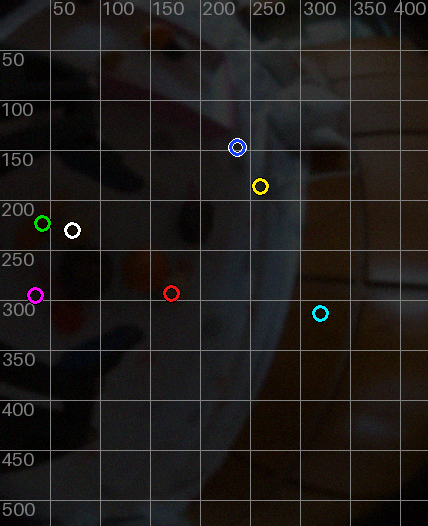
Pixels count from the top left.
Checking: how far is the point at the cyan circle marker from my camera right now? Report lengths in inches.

11.5 inches.

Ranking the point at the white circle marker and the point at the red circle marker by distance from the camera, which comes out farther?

The point at the red circle marker.

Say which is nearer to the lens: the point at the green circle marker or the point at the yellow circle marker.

The point at the green circle marker.

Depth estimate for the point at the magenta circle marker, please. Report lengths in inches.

4.7 inches.

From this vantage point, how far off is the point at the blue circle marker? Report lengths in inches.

10.2 inches.

